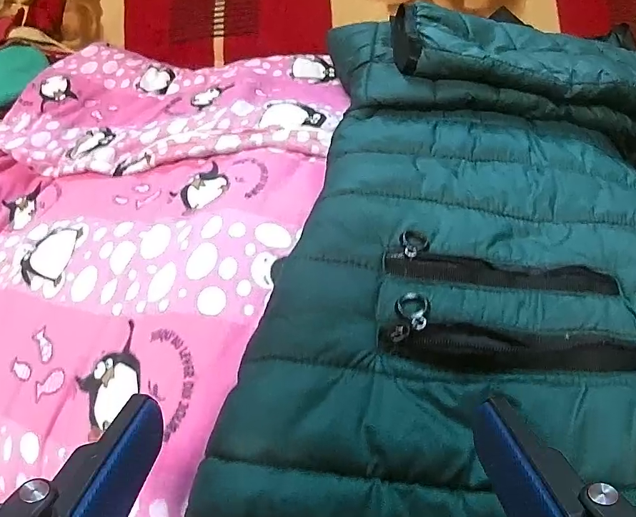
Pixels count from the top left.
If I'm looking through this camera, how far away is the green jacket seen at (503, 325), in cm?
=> ~15.7 cm
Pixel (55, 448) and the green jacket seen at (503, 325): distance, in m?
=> ~0.202 m
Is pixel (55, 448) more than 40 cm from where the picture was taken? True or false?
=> false
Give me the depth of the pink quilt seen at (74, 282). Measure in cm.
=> ~22.9 cm
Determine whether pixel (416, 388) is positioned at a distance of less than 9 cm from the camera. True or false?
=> false
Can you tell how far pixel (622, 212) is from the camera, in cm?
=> ~20.0 cm
